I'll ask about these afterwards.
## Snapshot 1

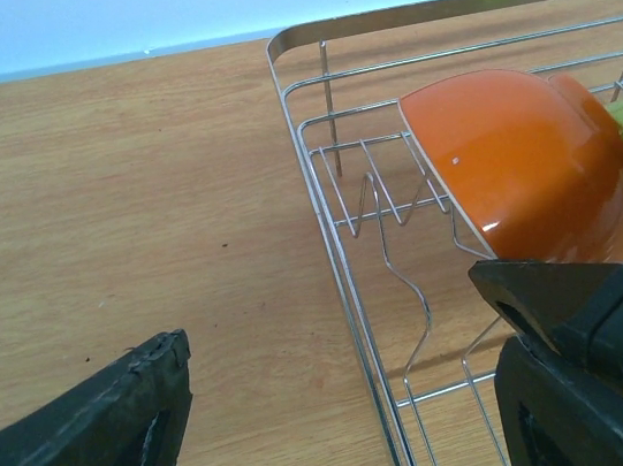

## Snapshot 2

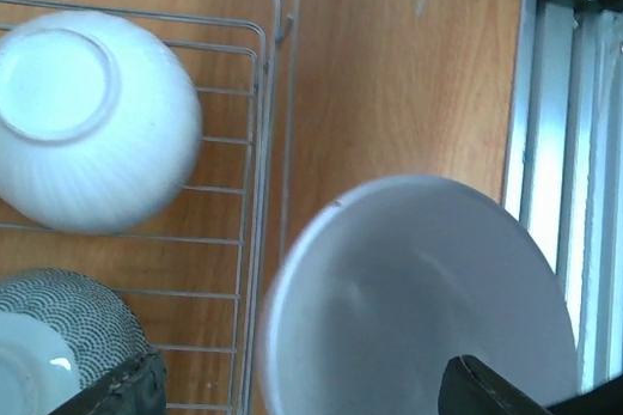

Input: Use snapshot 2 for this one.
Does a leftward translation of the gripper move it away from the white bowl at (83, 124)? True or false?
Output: false
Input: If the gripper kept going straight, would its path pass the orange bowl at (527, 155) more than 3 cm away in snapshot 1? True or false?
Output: true
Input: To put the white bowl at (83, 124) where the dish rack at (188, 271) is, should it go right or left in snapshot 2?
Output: right
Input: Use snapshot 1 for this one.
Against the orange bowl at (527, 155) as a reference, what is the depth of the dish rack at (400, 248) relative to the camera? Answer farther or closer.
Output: farther
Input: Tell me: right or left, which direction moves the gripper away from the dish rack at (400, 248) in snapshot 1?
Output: left
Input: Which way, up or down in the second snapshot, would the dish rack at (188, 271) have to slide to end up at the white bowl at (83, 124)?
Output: up
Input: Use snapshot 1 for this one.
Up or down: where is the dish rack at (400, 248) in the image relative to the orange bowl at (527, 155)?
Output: down
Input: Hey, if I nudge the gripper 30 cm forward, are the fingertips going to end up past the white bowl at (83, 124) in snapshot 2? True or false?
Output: true
